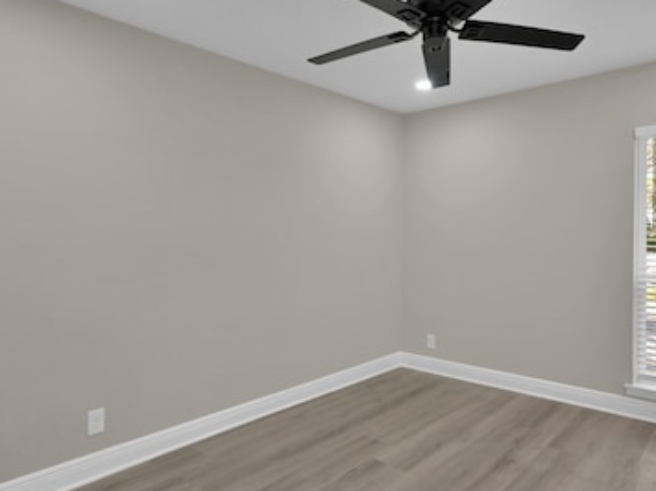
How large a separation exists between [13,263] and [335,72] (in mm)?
2453

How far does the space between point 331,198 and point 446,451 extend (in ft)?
7.10

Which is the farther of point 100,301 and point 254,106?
point 254,106

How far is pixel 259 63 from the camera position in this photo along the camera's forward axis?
3.47m

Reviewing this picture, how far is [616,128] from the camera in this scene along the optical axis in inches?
139

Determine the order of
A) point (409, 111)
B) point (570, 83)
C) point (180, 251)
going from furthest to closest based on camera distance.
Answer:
point (409, 111), point (570, 83), point (180, 251)

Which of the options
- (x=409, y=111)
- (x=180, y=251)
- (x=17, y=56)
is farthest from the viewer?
(x=409, y=111)

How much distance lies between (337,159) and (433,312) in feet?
5.71

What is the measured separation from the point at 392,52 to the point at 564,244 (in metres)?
2.04

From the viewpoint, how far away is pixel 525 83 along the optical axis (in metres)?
3.86

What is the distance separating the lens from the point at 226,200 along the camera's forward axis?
337cm

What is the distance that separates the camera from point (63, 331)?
262 cm

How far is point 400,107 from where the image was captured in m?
4.63

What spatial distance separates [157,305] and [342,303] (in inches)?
68.2

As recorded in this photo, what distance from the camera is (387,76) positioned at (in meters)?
3.70

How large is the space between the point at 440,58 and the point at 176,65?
1.70 m

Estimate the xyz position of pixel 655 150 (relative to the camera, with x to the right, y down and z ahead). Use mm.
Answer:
(2349, -683, 3359)

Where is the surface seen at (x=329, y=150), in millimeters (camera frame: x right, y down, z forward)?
(23, -820, 4136)

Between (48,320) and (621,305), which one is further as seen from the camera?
(621,305)

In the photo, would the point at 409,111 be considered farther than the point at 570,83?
Yes

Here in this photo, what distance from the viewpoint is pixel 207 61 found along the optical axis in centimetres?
325

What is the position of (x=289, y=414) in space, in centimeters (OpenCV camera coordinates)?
(-28, 126, 362)

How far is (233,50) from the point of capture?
3.24 metres
